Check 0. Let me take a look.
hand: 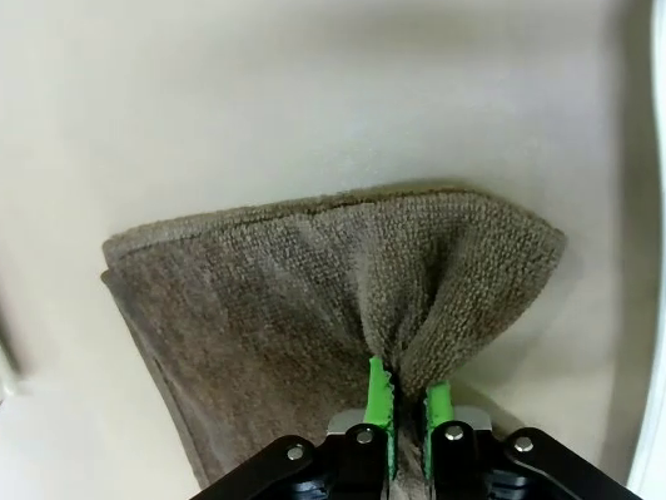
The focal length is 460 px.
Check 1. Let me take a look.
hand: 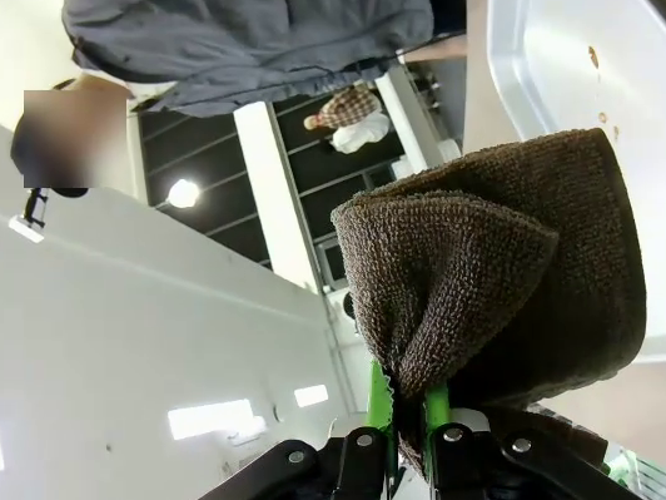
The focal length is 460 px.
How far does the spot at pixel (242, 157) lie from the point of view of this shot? 613.4 cm
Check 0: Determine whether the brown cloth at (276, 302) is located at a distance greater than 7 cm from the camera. yep
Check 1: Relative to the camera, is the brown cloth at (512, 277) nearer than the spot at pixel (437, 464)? nope
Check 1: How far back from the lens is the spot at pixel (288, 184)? 616.9 cm
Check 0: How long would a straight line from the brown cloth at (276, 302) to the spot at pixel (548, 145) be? 10.1 cm
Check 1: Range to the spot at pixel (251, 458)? 295.2 cm
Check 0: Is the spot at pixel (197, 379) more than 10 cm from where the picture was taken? yep
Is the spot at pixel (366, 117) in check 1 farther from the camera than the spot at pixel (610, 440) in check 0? yep
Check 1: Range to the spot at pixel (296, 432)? 381.7 cm
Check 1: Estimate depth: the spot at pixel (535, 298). 12.1 cm
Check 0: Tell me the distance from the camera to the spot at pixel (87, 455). 20.8 cm
